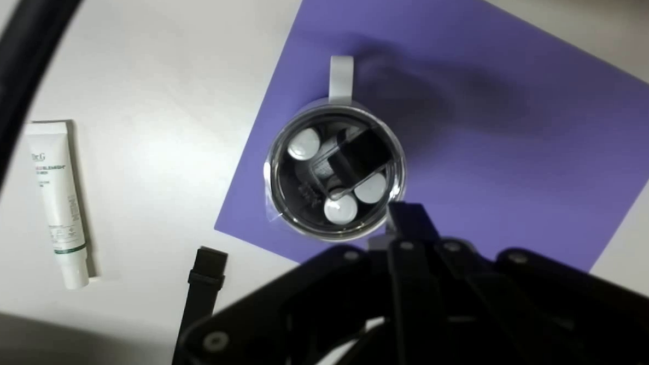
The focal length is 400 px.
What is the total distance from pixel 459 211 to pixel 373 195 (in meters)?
0.134

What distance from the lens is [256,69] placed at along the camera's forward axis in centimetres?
32.1

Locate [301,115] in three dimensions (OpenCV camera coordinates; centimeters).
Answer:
(-1.3, -3.9, 23.3)

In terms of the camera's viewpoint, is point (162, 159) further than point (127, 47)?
Yes

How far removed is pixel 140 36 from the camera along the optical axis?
31.6cm

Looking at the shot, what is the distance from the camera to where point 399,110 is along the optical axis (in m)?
0.329

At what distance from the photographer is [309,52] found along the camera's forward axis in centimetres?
31.7

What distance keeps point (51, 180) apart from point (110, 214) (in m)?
0.051

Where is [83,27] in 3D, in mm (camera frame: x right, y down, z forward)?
(-185, -120, 314)

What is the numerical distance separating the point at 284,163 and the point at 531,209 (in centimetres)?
23.5

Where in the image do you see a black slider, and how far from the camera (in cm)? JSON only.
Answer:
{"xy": [361, 157], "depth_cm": 24.2}

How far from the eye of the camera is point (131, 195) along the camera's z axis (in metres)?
0.351

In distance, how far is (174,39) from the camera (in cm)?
31.6

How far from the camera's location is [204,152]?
340mm

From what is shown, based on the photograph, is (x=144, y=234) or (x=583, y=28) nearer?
(x=583, y=28)

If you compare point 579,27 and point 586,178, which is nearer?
point 579,27

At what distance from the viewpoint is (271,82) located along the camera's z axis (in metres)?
0.324

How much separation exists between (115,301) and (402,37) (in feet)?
1.138
